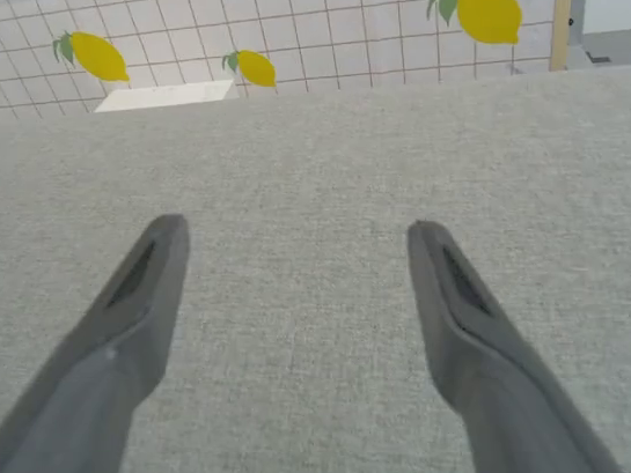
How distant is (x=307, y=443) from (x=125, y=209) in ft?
0.468

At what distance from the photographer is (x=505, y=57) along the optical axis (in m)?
0.787

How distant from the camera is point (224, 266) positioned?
208mm

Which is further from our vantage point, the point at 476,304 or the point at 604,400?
the point at 604,400

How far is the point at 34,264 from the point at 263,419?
0.423 ft

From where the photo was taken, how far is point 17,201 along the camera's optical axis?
271 millimetres

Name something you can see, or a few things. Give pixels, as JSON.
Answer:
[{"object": "small white block", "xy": [166, 97]}]

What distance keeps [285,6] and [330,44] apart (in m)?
0.086

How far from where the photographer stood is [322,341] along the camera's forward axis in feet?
0.577

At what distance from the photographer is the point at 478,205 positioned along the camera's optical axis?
0.215 meters

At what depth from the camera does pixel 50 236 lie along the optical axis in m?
0.242

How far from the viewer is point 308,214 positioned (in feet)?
0.739

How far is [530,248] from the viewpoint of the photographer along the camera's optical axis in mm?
193

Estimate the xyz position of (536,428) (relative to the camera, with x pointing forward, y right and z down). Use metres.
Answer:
(0.071, 0.026, 0.023)

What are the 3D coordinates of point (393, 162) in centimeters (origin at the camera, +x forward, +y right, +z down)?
(24.8, 3.4, -3.2)

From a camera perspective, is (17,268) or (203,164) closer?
(17,268)

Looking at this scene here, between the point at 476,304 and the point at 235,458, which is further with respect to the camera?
the point at 235,458

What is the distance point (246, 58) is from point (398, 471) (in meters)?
0.785
